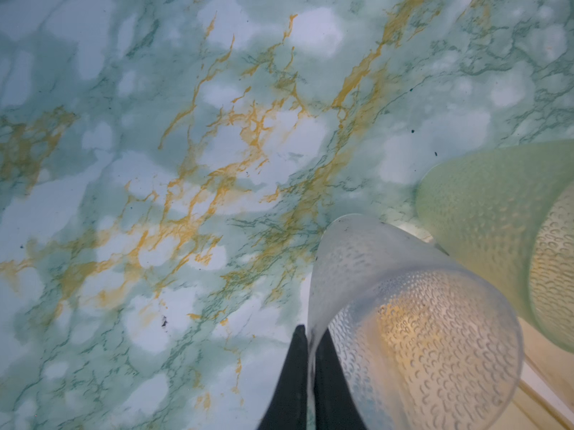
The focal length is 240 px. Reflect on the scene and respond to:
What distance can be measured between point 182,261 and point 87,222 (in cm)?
6.4

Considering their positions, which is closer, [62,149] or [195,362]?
[62,149]

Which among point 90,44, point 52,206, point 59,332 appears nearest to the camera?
point 90,44

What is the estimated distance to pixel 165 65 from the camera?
0.149m

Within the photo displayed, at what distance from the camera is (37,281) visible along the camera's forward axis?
0.179m

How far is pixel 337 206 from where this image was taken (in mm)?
171

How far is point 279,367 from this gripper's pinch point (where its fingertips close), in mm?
124

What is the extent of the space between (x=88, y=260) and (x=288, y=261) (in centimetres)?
13.6

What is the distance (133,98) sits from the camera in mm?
153

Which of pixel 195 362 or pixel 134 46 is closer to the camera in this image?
pixel 134 46

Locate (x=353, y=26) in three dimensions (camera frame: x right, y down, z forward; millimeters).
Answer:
(43, -112, 145)

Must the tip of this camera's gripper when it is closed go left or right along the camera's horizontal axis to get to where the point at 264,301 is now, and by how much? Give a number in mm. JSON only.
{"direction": "left", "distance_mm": 24}

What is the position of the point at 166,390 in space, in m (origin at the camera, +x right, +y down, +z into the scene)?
(-0.092, 0.127, 0.202)

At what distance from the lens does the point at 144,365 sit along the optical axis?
197mm

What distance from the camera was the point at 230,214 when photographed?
17.1 centimetres

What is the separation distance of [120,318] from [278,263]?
0.119 meters

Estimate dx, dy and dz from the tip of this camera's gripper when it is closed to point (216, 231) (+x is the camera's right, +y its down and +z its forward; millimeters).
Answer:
(-56, -35, 76)

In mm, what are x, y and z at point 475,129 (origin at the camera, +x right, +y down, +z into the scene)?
(135, -57, 159)

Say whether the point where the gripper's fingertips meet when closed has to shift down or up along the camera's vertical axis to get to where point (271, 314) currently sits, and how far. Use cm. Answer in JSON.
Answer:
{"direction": "down", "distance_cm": 2.5}

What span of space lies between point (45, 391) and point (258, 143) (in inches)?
9.12

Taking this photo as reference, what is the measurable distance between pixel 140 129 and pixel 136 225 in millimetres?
59

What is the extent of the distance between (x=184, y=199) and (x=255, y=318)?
98mm

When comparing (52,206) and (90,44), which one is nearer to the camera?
(90,44)

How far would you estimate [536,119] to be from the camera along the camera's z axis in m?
0.158

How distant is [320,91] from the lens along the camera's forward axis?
0.153m

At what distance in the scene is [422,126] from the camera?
15.9cm

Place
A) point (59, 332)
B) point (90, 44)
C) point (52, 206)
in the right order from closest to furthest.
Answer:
point (90, 44)
point (52, 206)
point (59, 332)
